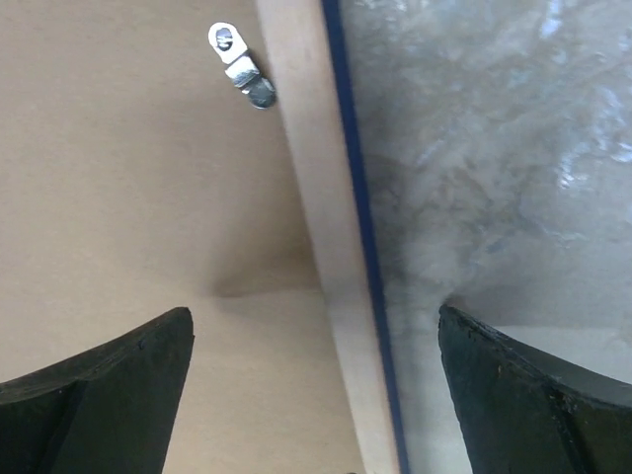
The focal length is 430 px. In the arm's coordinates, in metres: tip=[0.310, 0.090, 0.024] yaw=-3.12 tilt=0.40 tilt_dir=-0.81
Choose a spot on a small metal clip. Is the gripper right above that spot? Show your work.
Small metal clip: at (227, 41)
Where the gripper would land: (325, 296)
Gap right in the image ~ -0.027 m
Gap up in the image ~ 0.086 m
Image right, in the arm's axes = (cos(yaw), sin(yaw)) = (cos(-3.12), sin(-3.12)) = (-1.000, -0.022)
Image up, in the arm's axes = (-sin(yaw), cos(yaw)) = (0.022, -1.000)
Move = gap right * image right + gap up * image up = -0.027 * (-1.000, -0.022) + 0.086 * (0.022, -1.000) = (0.029, -0.085) m
Goal = tip + move = (0.310, 0.090) + (0.029, -0.085) = (0.339, 0.005) m
Length of the move = sqrt(0.029**2 + (-0.085)**2) = 0.090 m
Lined up (within 0.02 m)? 0.090 >= 0.02, so no
